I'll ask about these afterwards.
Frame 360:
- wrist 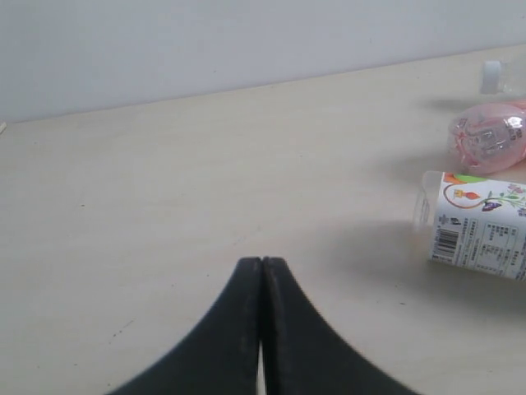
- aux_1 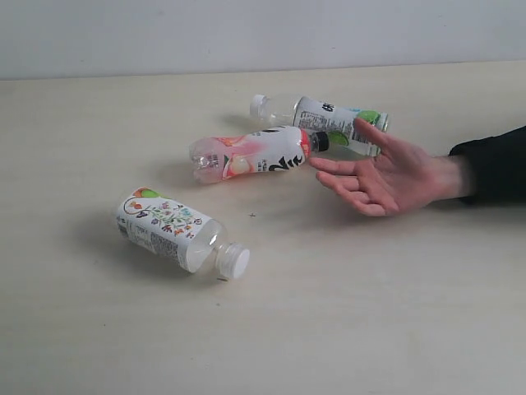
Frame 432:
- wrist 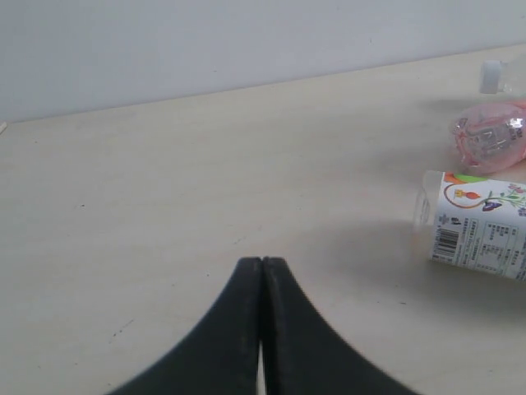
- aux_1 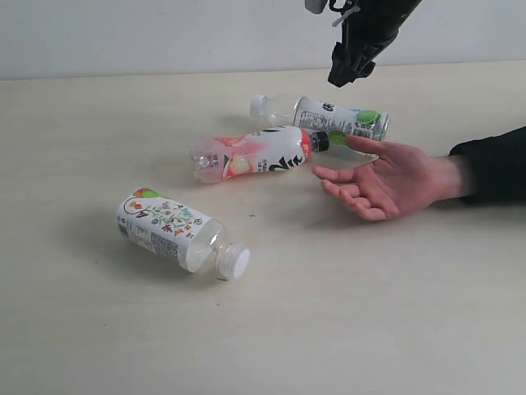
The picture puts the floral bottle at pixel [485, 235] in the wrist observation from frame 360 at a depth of 28.8 cm.
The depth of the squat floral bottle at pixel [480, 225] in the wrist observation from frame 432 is 28.6 cm.
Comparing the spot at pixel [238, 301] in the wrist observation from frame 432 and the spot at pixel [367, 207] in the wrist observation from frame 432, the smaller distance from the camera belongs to the spot at pixel [238, 301] in the wrist observation from frame 432.
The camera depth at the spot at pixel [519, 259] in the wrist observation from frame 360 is 28.8 cm.
